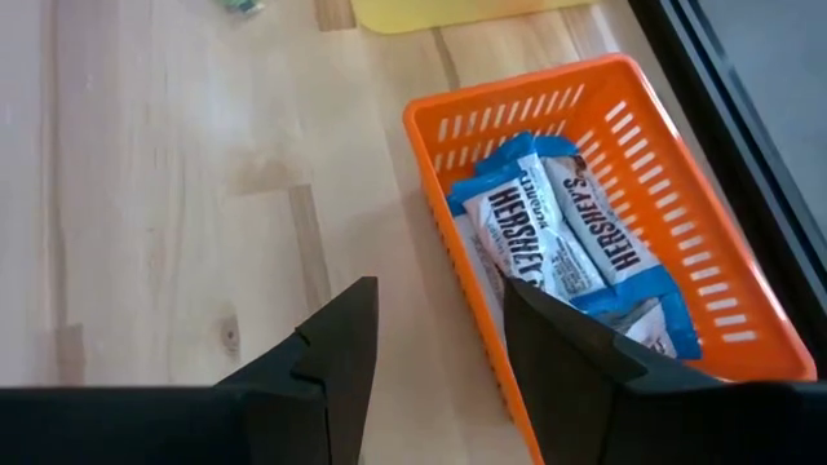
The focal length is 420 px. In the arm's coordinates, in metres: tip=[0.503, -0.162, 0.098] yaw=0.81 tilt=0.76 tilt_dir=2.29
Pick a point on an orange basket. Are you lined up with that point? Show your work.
Orange basket: pixel (699, 258)
Going straight down, the gripper lands at: (419, 348)
Gap right in the picture ≈ 0.118 m
Gap up in the picture ≈ 0.034 m
Picture right, in the arm's axes = (cos(yaw), sin(yaw)) = (cos(0.81), sin(0.81)) = (0.689, 0.724)
Picture up, in the arm's axes = (-sin(yaw), cos(yaw)) = (-0.724, 0.689)
Move = gap right * picture right + gap up * picture up = 0.118 * (0.689, 0.724) + 0.034 * (-0.724, 0.689) = (0.057, 0.109) m
New position = tip + move = (0.503, -0.162) + (0.057, 0.109) = (0.560, -0.053) m
Length of the move = sqrt(0.057^2 + 0.109^2) = 0.123 m
Lined up (within 0.02 m)? 0.123 >= 0.02, so no
